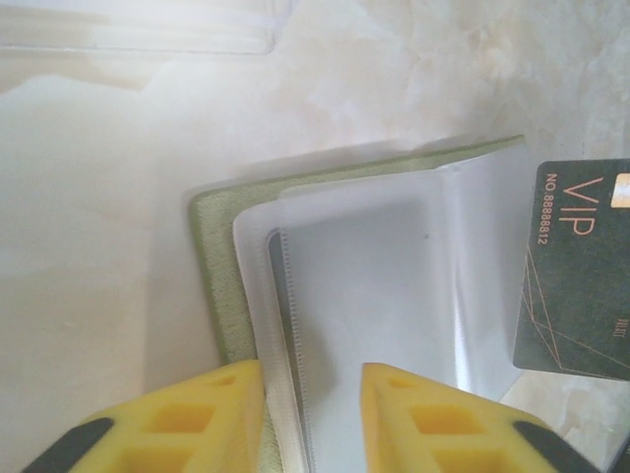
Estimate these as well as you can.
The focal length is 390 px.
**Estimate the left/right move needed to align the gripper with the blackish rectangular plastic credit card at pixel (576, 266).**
9.0 cm to the right

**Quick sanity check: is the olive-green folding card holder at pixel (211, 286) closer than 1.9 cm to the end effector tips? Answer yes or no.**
No

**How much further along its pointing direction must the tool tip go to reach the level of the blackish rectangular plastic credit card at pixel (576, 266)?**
4.5 cm

